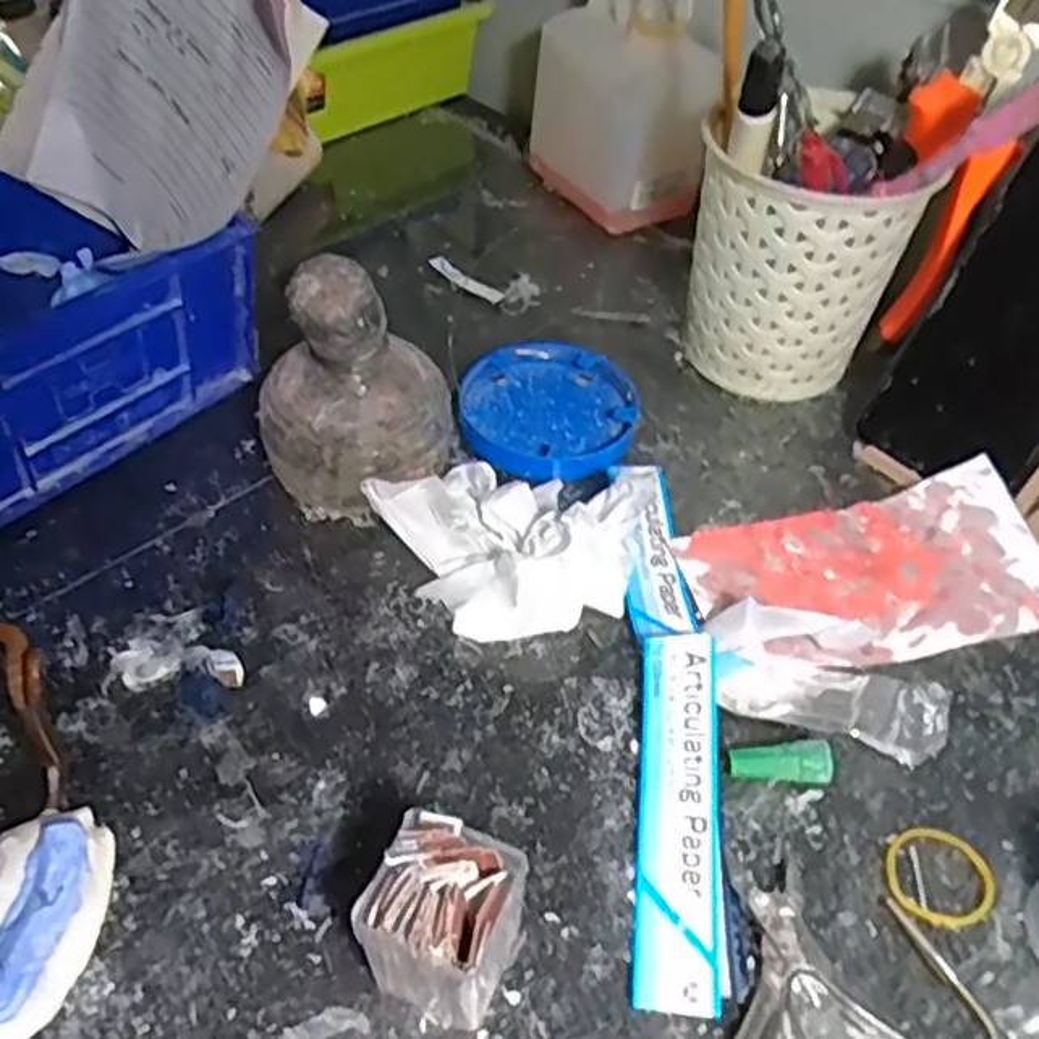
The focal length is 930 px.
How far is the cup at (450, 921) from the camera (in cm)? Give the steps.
Endpoints: (485, 833), (401, 1001)
Physical size: about 5.0 cm
Size in pixels = sqrt((485 - 401)^2 + (1001 - 833)^2) = 188 px
Distance from the camera = focal length * physical size / size in pixels = 930 * 5.0 / 188 = 24.7 cm
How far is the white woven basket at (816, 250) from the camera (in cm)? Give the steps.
Endpoints: (688, 362), (947, 179)
Physical size: about 14.9 cm
Size in pixels = sqrt((947 - 688)^2 + (362 - 179)^2) = 317 px
Distance from the camera = focal length * physical size / size in pixels = 930 * 14.9 / 317 = 43.7 cm
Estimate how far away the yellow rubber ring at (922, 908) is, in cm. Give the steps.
Endpoints: (883, 879), (995, 879)
Physical size: about 3.5 cm
Size in pixels = 995 - 883 = 112 px
Distance from the camera = focal length * physical size / size in pixels = 930 * 3.5 / 112 = 29.1 cm
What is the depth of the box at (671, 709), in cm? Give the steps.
Endpoints: (658, 466), (678, 1014)
Physical size: about 17.2 cm
Size in pixels = sqrt((678 - 658)^2 + (1014 - 466)^2) = 548 px
Distance from the camera = focal length * physical size / size in pixels = 930 * 17.2 / 548 = 29.2 cm
